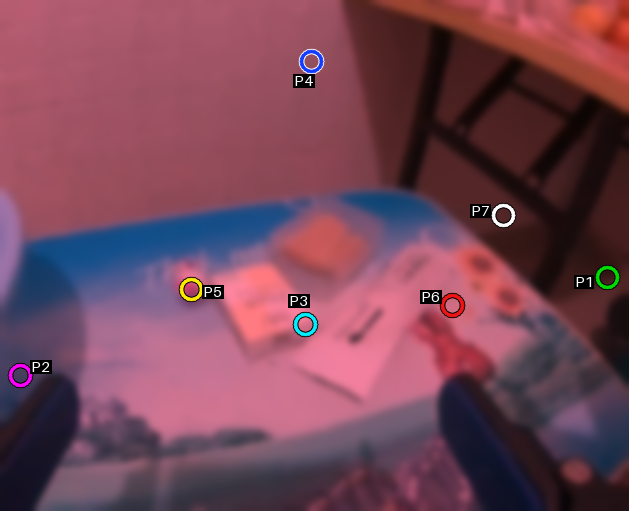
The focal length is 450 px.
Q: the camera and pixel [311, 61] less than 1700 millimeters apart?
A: Yes.
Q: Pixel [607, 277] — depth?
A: 1414 millimeters.
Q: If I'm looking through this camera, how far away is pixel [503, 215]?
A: 1358 millimeters.
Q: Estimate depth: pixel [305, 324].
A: 272 millimeters.
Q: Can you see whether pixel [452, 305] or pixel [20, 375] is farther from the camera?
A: Pixel [452, 305].
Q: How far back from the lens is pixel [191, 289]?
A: 291 millimeters.
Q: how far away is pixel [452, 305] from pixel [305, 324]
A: 131 millimeters.
